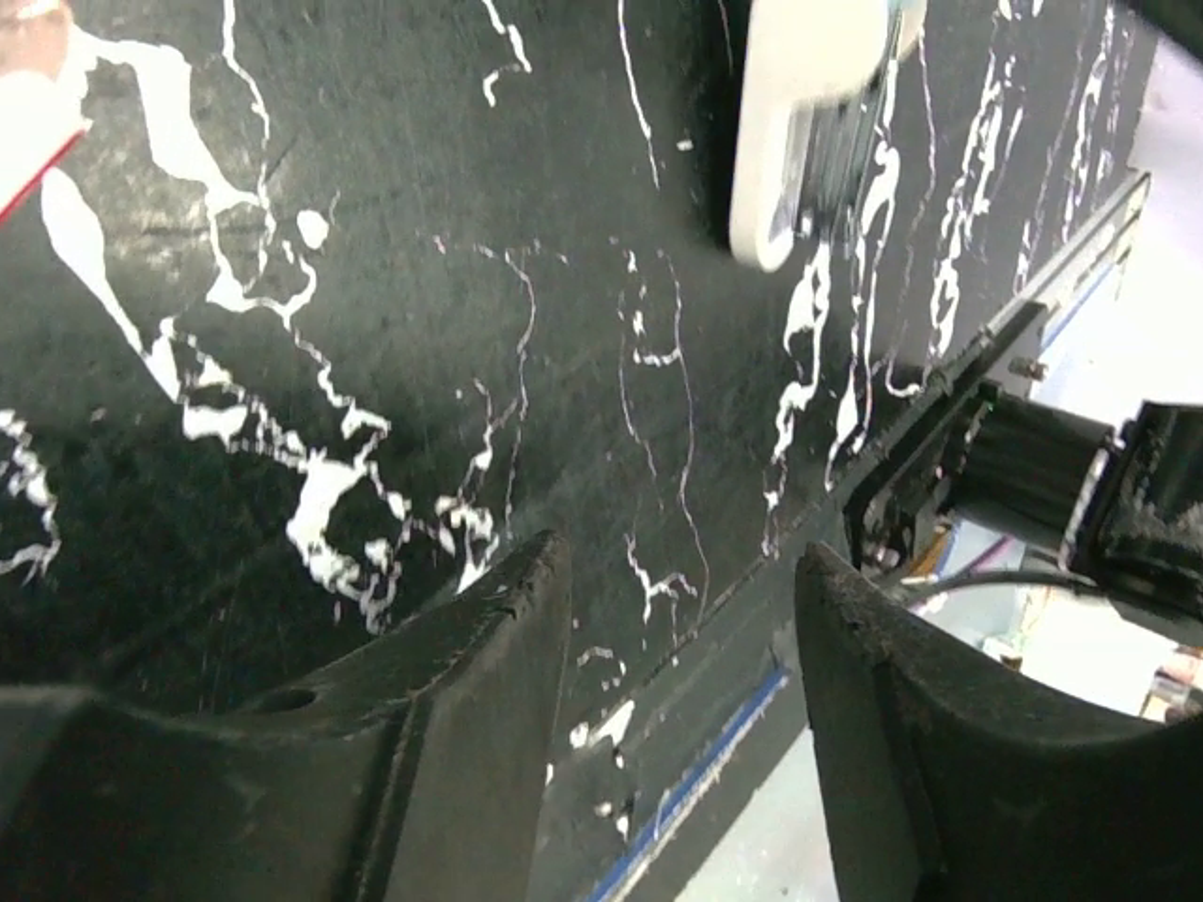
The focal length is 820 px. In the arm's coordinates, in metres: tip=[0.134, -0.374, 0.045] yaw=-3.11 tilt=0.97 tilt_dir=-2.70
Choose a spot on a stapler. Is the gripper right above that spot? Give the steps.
Stapler: at (826, 46)
Where the gripper would land: (552, 495)
Gap right in the picture ≈ 0.055 m
Gap up in the picture ≈ 0.081 m
Picture right, in the arm's axes = (cos(yaw), sin(yaw)) = (cos(-3.11), sin(-3.11)) = (-1.000, -0.032)
Picture up, in the arm's axes = (-sin(yaw), cos(yaw)) = (0.032, -1.000)
Move = gap right × picture right + gap up × picture up = 0.055 × (-1.000, -0.032) + 0.081 × (0.032, -1.000) = (-0.052, -0.083) m
Target = tip + move = (0.134, -0.374) + (-0.052, -0.083) = (0.082, -0.457) m
Distance to move = √((-0.052)² + (-0.083)²) = 0.098 m
Lined up (within 0.02 m)? 0.098 ≥ 0.02, so no
